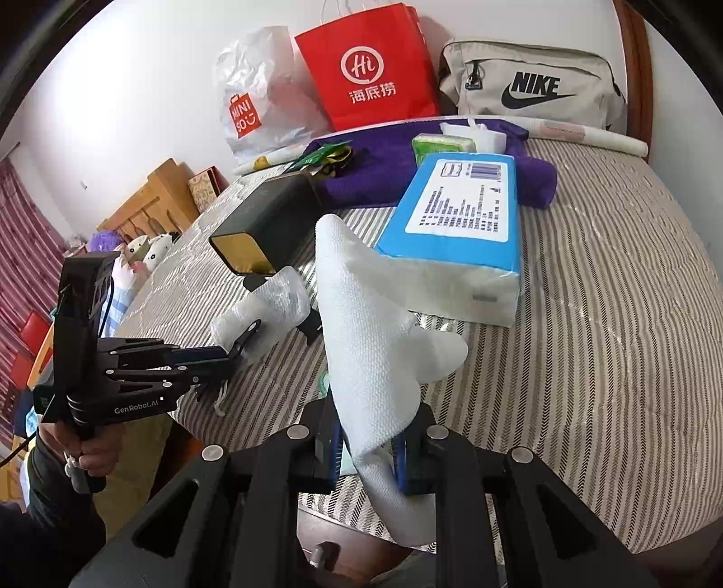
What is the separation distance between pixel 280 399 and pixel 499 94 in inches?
21.18

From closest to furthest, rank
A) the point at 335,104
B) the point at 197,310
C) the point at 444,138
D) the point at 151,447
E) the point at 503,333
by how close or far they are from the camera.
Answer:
the point at 503,333, the point at 444,138, the point at 197,310, the point at 335,104, the point at 151,447

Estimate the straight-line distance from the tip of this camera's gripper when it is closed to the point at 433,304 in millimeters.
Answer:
78

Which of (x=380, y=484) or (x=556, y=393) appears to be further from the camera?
(x=556, y=393)

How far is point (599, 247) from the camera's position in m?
0.186

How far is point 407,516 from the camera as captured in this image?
0.072m

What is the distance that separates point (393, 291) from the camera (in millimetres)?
105

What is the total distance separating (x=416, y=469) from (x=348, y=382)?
0.112 feet

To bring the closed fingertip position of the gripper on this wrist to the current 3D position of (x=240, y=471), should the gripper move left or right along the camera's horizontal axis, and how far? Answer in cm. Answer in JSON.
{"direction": "left", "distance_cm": 3.7}

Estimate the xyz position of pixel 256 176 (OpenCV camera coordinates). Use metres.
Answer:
(-0.255, -0.303, 0.552)

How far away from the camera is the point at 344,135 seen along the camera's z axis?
1.437 ft

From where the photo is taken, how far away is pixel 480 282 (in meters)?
0.148

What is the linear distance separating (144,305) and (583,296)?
58.8 cm

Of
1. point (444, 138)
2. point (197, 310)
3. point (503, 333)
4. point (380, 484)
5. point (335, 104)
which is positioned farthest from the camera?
point (335, 104)

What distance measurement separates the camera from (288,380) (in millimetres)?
200

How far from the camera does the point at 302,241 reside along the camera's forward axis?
0.302 m

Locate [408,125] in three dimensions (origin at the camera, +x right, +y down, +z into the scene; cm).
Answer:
(6.9, -30.6, 39.1)

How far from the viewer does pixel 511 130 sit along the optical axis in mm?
299

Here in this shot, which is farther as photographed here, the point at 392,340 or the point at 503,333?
the point at 503,333

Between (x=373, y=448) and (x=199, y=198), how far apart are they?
1.127 m

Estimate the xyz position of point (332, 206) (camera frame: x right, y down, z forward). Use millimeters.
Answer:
(-43, -125, 326)

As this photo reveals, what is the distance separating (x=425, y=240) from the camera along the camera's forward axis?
15.8 centimetres

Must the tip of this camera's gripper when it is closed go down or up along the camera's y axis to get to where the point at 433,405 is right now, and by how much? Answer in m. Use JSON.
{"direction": "down", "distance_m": 0.023}

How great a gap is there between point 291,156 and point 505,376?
0.566m

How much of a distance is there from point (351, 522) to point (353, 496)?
0.017 m

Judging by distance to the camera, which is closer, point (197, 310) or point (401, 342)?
point (401, 342)

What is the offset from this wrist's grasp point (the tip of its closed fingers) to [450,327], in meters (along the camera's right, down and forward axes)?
(0.056, -0.023, 0.057)
